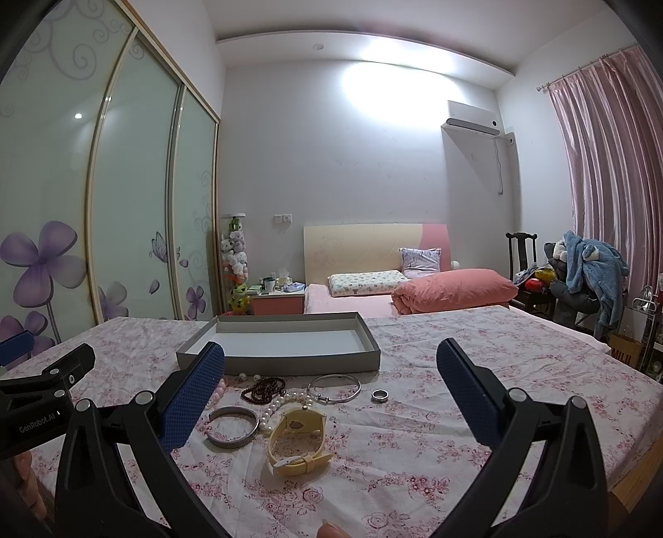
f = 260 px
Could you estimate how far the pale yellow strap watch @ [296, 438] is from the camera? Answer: 0.22 m.
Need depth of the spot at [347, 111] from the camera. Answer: 2.31 m.
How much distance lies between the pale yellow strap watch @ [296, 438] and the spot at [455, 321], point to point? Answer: 0.46 m.
